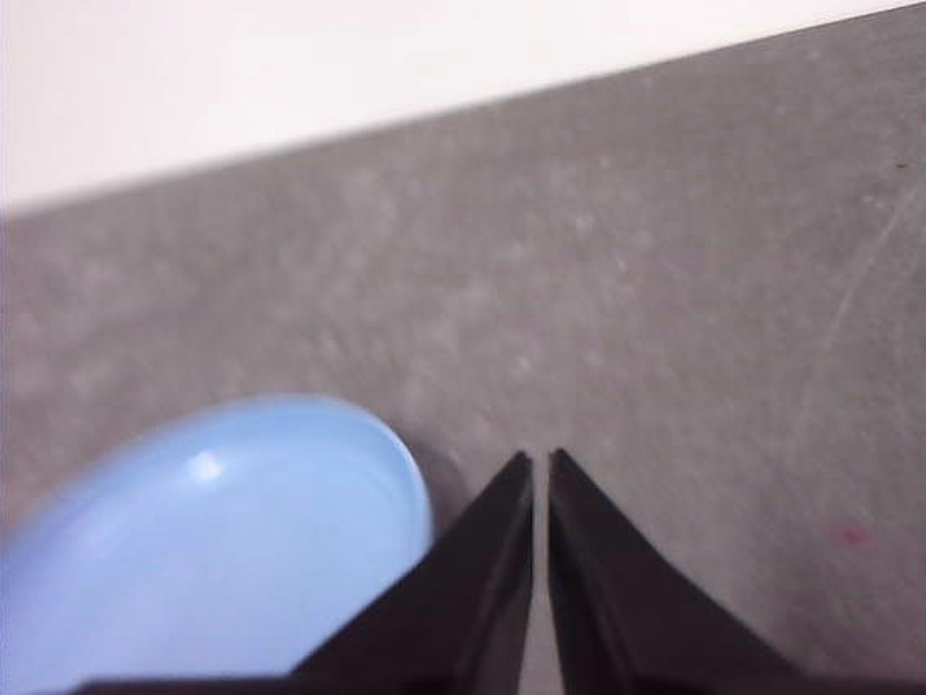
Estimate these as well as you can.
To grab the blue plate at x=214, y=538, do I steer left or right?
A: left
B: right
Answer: A: left
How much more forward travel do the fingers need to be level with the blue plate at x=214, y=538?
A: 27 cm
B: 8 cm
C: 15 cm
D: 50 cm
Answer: C: 15 cm
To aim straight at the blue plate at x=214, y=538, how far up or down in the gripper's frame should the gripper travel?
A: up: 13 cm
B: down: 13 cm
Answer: B: down: 13 cm
